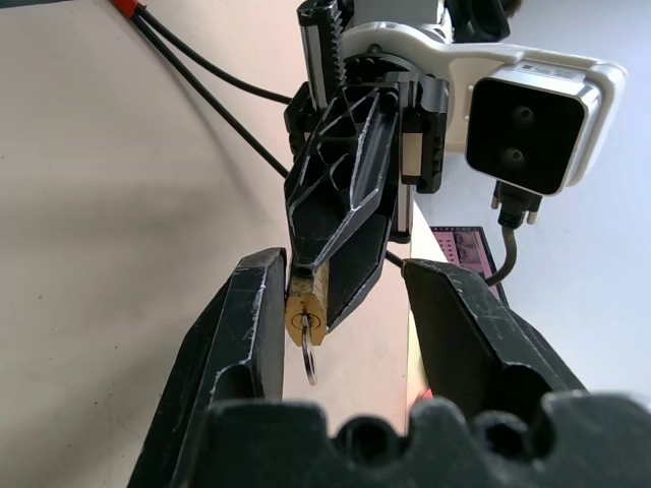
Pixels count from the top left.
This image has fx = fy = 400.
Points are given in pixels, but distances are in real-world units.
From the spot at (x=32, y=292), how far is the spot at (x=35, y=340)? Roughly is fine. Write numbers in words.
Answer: two centimetres
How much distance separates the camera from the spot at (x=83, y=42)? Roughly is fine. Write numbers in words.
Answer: twenty-one centimetres
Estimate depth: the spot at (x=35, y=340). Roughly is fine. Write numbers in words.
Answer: fourteen centimetres
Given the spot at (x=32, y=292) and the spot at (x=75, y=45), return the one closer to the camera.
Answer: the spot at (x=32, y=292)
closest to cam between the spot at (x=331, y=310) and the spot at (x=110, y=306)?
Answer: the spot at (x=331, y=310)
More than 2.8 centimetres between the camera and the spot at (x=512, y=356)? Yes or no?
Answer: yes
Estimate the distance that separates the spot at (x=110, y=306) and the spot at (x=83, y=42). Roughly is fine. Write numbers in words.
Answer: fifteen centimetres
